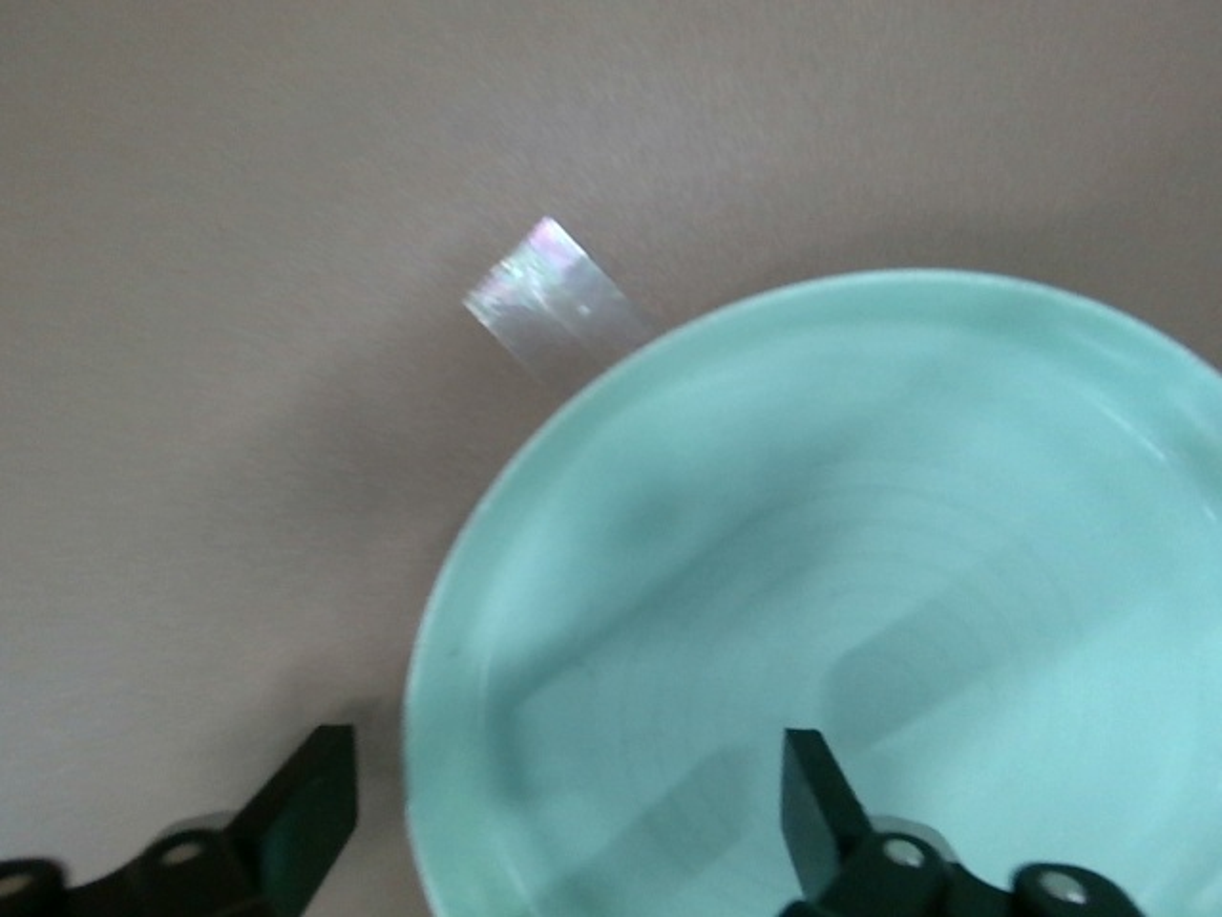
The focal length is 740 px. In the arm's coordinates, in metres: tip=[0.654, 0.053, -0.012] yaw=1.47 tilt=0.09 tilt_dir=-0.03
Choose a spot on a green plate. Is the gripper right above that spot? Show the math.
Green plate: pixel (898, 511)
Where the gripper would land: (570, 746)
Gap right in the picture ≈ 0.068 m
Gap up in the picture ≈ 0.055 m
Picture right, in the arm's axes = (cos(yaw), sin(yaw)) = (cos(1.47), sin(1.47)) = (0.101, 0.995)
Picture up, in the arm's axes = (-sin(yaw), cos(yaw)) = (-0.995, 0.101)
Move = gap right * picture right + gap up * picture up = 0.068 * (0.101, 0.995) + 0.055 * (-0.995, 0.101) = (-0.048, 0.073) m
Goal = tip + move = (0.654, 0.053) + (-0.048, 0.073) = (0.606, 0.126) m
Distance to move = sqrt((-0.048)^2 + 0.073^2) = 0.087 m
Lined up (within 0.02 m)? 0.087 >= 0.02, so no
